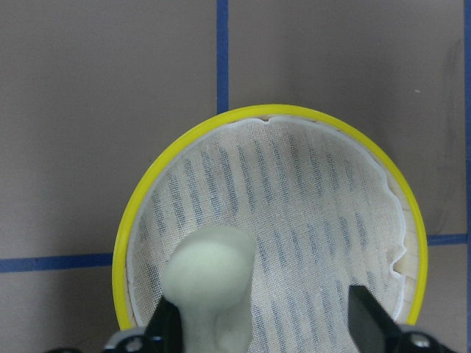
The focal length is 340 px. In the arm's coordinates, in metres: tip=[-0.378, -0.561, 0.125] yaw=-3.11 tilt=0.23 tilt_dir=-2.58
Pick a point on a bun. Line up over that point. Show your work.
Bun: at (212, 282)
Where the gripper would land: (254, 287)
Error right in the picture ≈ -0.024 m
Error up in the picture ≈ 0.008 m
Picture right, in the arm's axes = (cos(yaw), sin(yaw)) = (cos(-3.11), sin(-3.11)) = (-1.000, -0.032)
Picture up, in the arm's axes = (-sin(yaw), cos(yaw)) = (0.032, -1.000)
Move = error right × picture right + error up × picture up = -0.024 × (-1.000, -0.032) + 0.008 × (0.032, -1.000) = (0.024, -0.007) m
Target = tip + move = (-0.378, -0.561) + (0.024, -0.007) = (-0.354, -0.568) m
Distance to move = √(0.024² + (-0.007)²) = 0.025 m
Lined up already (within 0.02 m)? 0.025 ≥ 0.02, so no
